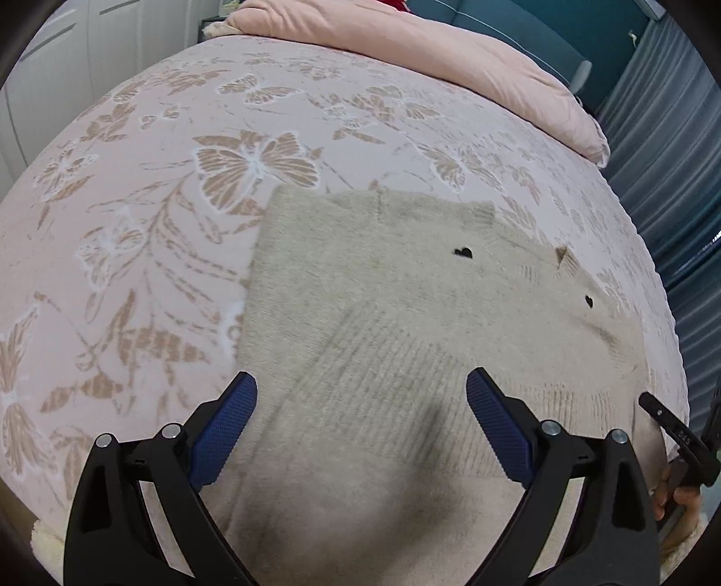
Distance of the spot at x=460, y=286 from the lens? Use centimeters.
around 20.4 centimeters
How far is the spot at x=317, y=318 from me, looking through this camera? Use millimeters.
around 154 millimeters
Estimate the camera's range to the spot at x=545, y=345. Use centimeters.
around 20.2 centimeters
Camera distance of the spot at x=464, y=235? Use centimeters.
around 24.3 centimeters
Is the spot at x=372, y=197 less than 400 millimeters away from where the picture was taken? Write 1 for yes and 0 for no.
1
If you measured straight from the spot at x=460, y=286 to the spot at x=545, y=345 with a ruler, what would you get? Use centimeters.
around 10.0 centimeters
